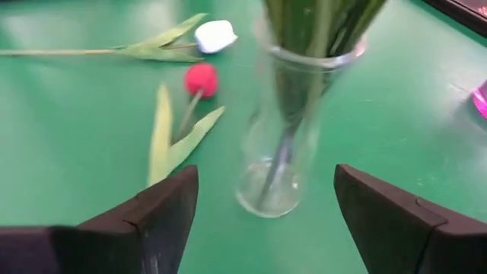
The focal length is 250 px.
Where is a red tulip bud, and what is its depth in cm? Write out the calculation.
Position in the image: (201, 78)
Edge pixels: (185, 80), (218, 80)
Size in pixels = 218 - 185 = 33 px
Real size ~ 3.4 cm
Distance from the camera = focal length * real size / size in pixels = 250 * 3.4 / 33 = 25.8 cm
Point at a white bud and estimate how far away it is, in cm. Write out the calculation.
Position in the image: (214, 34)
Edge pixels: (197, 44), (232, 27)
Size in pixels = sqrt((232 - 197)**2 + (44 - 27)**2) = 39 px
Real size ~ 5.0 cm
Distance from the camera = focal length * real size / size in pixels = 250 * 5.0 / 39 = 32.1 cm
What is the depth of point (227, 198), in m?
0.205
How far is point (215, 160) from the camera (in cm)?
22.6
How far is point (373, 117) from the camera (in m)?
0.266
